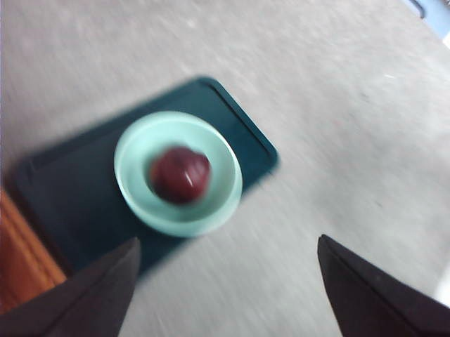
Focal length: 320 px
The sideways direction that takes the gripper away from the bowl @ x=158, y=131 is right.
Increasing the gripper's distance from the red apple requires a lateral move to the right.
